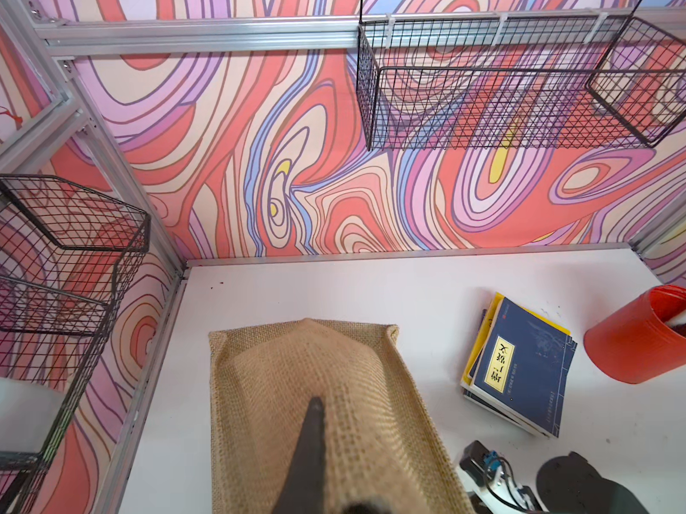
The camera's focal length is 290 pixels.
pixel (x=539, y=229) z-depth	30.0 in
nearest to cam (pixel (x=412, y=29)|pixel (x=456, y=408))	pixel (x=412, y=29)
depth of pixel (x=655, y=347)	19.9 in
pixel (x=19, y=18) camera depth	12.8 in
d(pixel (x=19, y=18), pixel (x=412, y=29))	20.2 in
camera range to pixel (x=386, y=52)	17.6 in
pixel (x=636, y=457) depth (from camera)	19.9 in
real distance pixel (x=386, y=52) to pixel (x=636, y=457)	28.6 in
